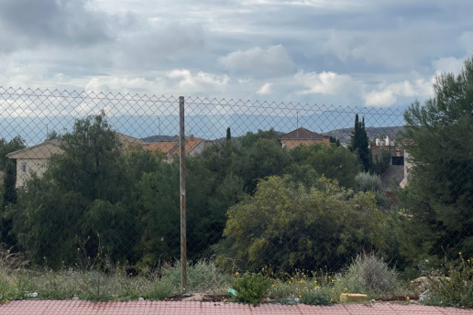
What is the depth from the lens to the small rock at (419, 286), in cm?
677.3
